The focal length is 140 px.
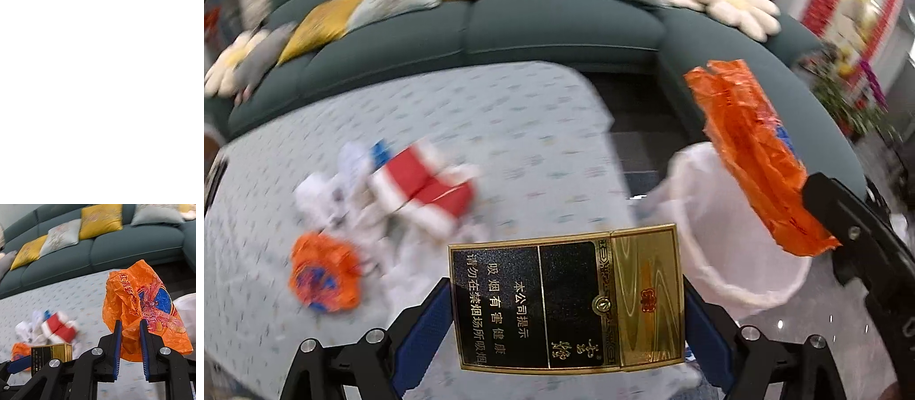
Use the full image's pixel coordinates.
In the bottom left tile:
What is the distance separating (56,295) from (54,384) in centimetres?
55.2

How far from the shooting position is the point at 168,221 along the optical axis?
82.9 cm

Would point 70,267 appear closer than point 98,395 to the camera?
No

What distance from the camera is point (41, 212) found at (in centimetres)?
134.3

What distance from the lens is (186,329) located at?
383 mm

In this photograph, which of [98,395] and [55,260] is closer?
[98,395]

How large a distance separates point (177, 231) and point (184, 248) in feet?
0.509

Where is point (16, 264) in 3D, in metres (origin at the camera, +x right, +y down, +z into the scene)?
(-0.875, -0.353, 1.248)

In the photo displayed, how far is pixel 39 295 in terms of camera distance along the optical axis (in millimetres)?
636

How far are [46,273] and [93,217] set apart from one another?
2.055 feet

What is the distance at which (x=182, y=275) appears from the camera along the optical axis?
100.3 centimetres

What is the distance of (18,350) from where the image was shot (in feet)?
1.255

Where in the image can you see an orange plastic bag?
(141,305)

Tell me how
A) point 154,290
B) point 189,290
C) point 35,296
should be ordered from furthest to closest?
point 189,290 → point 35,296 → point 154,290

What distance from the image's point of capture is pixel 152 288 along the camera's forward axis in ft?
0.475

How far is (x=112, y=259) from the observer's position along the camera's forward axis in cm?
92.2

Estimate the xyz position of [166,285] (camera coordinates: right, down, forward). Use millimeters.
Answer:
(528, -127, 995)

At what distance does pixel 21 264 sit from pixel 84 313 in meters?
1.161
